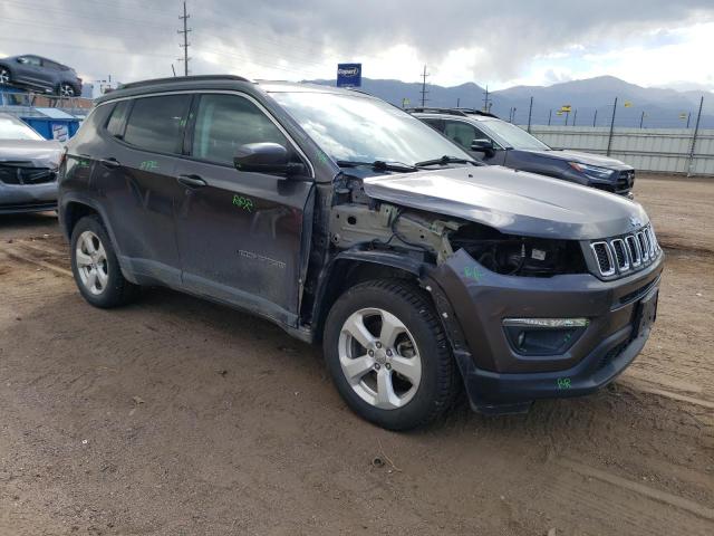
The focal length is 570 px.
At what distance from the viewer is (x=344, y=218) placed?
10.4ft

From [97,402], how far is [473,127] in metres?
7.51

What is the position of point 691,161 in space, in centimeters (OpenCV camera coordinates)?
(1454, -464, 2480)

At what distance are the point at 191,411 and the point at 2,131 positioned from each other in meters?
8.31

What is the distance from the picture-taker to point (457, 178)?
3.35 m

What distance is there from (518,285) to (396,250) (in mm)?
671

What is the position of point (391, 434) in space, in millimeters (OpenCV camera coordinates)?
(183, 898, 3066)

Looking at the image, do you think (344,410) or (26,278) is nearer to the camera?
(344,410)

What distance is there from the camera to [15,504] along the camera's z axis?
251 centimetres

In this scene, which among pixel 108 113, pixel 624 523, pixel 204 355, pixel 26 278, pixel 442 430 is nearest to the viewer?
pixel 624 523

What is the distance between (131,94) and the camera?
462 cm

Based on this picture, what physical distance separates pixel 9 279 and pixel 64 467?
3819mm

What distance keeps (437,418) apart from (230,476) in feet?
3.67

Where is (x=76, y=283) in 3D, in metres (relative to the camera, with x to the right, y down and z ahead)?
(-2.56, 0.14, 5.20)

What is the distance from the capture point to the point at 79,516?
245 cm

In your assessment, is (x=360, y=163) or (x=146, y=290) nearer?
(x=360, y=163)

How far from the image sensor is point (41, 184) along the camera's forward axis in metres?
8.34

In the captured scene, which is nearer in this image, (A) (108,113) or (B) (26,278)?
(A) (108,113)

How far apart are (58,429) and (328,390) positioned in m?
1.53

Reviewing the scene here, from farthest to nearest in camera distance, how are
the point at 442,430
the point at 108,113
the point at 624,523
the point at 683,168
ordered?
the point at 683,168
the point at 108,113
the point at 442,430
the point at 624,523

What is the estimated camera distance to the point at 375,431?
10.2 ft

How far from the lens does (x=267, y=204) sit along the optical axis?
3.42 meters

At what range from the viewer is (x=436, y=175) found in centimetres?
335
